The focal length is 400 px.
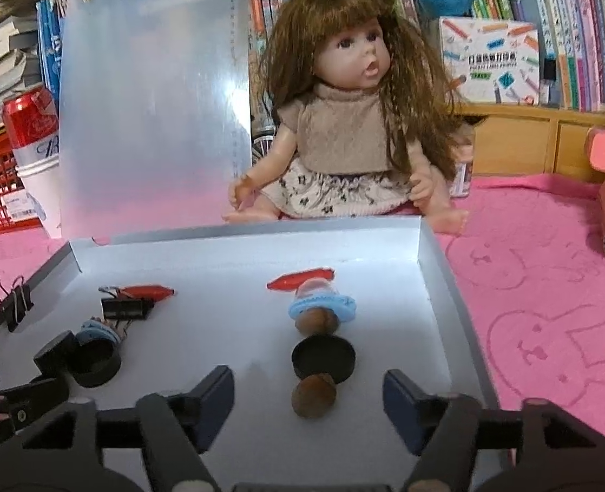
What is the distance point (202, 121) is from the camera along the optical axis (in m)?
0.389

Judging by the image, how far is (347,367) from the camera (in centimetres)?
19.7

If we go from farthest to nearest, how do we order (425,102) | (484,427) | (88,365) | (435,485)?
1. (425,102)
2. (88,365)
3. (484,427)
4. (435,485)

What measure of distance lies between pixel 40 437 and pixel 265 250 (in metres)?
0.237

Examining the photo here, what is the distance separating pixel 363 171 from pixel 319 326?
0.611 ft

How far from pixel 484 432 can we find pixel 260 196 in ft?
1.061

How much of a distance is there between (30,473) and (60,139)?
1.428ft

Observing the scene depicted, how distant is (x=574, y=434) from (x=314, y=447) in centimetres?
12.4

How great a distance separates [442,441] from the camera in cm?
6.7

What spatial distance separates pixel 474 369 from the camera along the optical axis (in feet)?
0.524

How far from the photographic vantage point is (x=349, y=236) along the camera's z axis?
29.1cm

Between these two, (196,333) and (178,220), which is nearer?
(196,333)

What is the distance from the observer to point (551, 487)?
4.7cm

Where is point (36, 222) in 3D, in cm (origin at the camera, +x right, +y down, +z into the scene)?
(-37.1, -4.0, 47.4)

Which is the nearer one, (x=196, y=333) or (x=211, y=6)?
(x=196, y=333)

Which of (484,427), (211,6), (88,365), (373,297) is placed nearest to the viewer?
(484,427)

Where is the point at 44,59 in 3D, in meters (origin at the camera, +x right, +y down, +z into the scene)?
(-0.326, -0.243, 0.395)

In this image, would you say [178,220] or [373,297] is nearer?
[373,297]

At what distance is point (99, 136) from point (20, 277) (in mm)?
172

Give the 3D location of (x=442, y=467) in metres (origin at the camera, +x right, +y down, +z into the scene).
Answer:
(0.024, 0.038, 0.059)

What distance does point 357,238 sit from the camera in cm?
29.1

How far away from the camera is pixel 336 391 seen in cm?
18.0

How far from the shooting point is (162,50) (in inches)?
15.07
